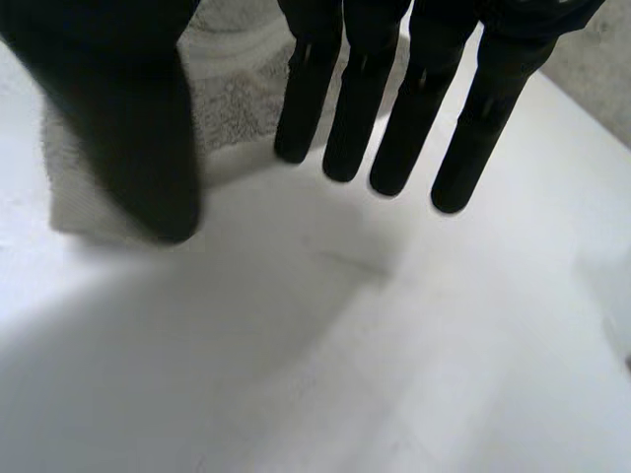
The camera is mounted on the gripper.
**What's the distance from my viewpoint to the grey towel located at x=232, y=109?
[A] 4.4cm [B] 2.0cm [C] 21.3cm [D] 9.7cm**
C

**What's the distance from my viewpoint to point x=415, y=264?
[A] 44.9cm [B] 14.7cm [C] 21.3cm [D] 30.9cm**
C

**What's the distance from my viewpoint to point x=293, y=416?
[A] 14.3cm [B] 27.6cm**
A

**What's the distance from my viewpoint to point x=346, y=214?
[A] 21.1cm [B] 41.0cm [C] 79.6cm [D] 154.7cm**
A

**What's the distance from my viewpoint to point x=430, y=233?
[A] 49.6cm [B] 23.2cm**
B

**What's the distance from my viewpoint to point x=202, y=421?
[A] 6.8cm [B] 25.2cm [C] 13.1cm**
C

